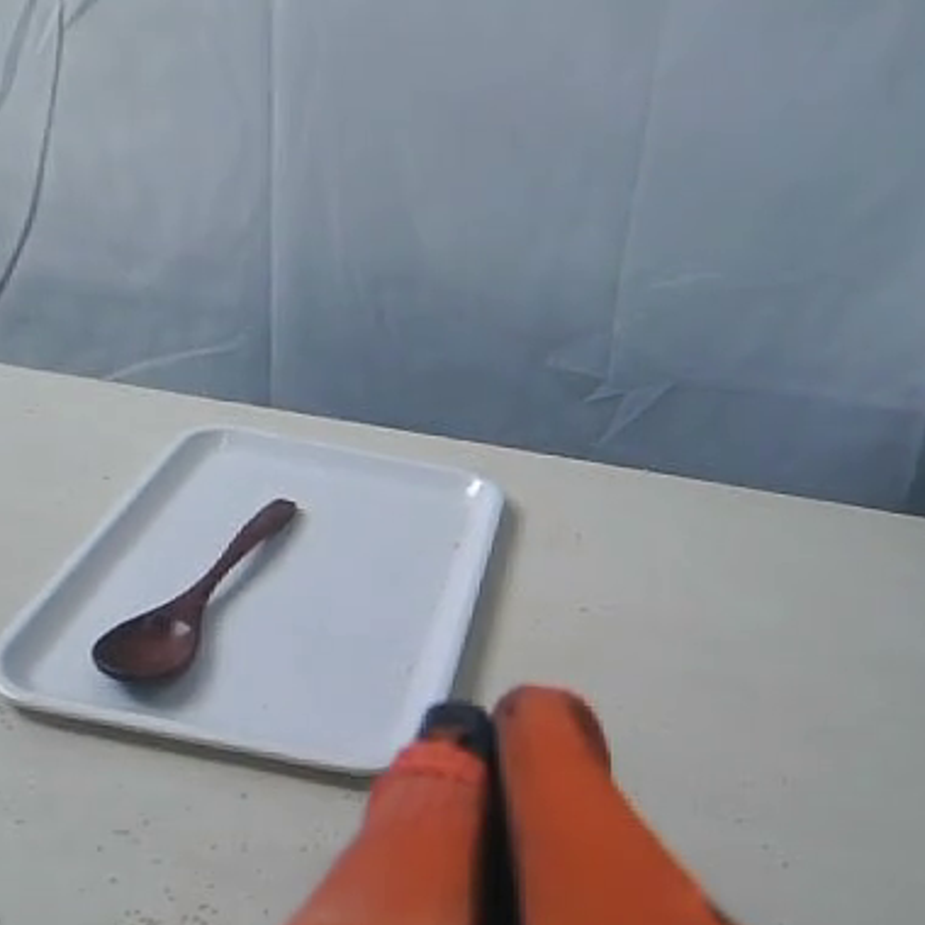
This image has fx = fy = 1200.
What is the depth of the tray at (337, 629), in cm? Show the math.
Real size ≈ 19.3 cm
Edges: (74, 557), (465, 634)
Size in the image = √((465 − 74)² + (634 − 557)²) = 399 px
Depth = focal length × real size / size in the image = 1200 × 19.3 / 399 = 58.0 cm
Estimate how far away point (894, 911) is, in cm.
46.4
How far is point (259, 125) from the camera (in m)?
0.798
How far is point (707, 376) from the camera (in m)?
0.841
